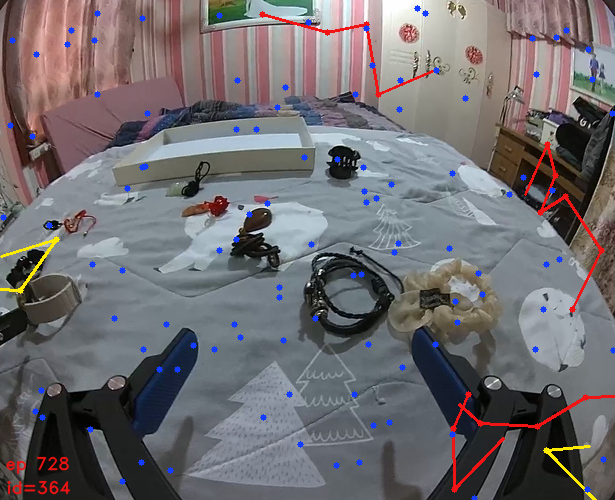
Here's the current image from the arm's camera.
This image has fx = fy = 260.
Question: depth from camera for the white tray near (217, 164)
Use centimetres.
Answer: 34.2 cm.

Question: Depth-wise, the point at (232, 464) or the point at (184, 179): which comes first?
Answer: The point at (232, 464).

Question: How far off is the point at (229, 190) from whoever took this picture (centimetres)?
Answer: 31.0 cm.

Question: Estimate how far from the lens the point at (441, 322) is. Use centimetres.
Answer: 13.9 cm.

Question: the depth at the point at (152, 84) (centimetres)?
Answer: 190.2 cm.

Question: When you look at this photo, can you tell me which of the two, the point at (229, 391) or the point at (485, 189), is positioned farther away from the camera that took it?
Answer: The point at (485, 189).

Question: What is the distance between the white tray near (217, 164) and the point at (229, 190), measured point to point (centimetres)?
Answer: 6.4 cm.

